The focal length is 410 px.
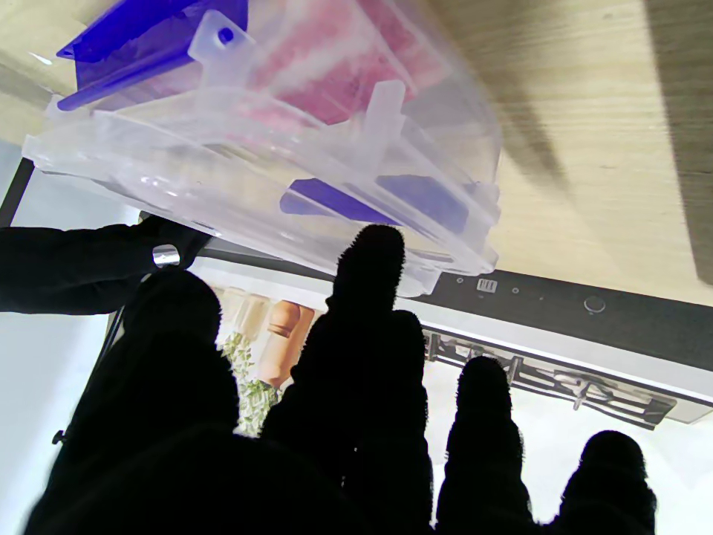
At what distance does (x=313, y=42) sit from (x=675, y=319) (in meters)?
0.50

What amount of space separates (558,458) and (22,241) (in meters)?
0.54

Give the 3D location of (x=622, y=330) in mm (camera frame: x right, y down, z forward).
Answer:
(302, 71, 464)

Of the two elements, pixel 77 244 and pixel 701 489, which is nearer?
pixel 77 244

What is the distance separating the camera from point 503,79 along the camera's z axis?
0.516ft

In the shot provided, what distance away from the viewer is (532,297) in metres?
0.52

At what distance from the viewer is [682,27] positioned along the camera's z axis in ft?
0.37

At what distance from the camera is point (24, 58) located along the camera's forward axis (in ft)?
0.87

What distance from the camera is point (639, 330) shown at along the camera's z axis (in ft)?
1.50

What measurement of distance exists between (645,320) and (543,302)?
0.11 metres

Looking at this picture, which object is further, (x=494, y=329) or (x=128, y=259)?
(x=494, y=329)

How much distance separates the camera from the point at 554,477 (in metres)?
0.46

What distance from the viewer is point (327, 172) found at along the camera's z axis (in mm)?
102

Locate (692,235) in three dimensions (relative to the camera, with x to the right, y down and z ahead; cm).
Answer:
(20.2, -1.9, 24.6)

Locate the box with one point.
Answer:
[310,171]

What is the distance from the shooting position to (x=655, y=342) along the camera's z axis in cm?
44.6

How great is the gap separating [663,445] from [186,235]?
499 mm

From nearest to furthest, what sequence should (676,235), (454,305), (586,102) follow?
(586,102)
(676,235)
(454,305)
